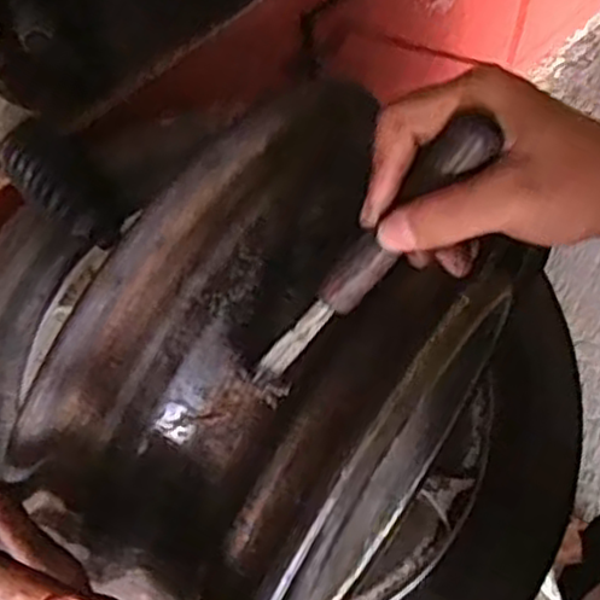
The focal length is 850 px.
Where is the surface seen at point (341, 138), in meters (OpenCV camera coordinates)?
(0.024, -0.092, 0.474)

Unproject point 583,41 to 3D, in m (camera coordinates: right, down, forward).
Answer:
(0.556, -0.507, 1.594)

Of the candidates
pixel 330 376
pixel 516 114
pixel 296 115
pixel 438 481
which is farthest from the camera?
pixel 438 481

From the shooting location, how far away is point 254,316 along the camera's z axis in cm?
42.5

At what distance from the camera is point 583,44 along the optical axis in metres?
1.592

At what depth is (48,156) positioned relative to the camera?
30.36 inches

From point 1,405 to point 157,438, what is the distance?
37.2cm

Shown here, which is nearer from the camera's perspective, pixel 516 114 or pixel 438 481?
pixel 516 114

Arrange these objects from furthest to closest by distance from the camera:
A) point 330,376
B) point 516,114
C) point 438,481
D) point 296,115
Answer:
1. point 438,481
2. point 296,115
3. point 330,376
4. point 516,114

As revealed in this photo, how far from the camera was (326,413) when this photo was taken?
1.292 ft

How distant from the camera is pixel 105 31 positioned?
3.128ft

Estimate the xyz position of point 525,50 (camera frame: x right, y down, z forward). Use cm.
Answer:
(50.3, -55.8, 182.4)

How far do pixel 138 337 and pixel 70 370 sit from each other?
35 mm

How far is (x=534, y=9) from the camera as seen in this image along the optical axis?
1.737m

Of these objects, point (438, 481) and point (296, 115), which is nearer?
point (296, 115)

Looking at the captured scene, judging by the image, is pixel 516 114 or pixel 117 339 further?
pixel 117 339

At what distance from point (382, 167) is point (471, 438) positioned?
1.505 ft

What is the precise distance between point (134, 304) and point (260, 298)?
2.37 inches

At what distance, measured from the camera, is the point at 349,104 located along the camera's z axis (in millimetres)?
508

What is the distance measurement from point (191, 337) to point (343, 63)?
744mm

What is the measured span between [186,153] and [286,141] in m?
0.385

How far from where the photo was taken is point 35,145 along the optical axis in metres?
0.767

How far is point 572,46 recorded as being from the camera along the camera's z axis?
160.1 cm
